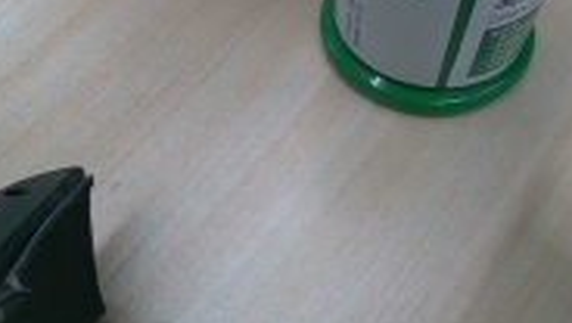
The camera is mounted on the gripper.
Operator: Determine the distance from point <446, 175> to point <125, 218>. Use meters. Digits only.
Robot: 0.053
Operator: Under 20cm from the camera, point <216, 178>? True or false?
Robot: True
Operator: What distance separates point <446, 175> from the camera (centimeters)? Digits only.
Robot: 11.2
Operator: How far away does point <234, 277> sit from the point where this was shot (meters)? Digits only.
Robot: 0.103
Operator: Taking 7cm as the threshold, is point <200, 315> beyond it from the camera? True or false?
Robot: True
